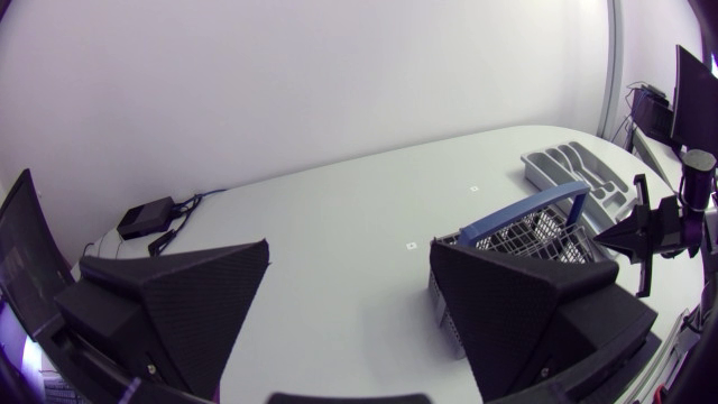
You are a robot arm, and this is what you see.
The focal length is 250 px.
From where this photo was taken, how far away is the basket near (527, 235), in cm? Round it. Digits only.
29
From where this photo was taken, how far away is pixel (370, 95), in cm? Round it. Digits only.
69
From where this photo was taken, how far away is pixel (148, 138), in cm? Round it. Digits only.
61
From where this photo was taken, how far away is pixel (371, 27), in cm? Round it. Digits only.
57
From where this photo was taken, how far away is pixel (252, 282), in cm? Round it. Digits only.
9
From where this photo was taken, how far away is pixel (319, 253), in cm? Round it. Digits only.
50
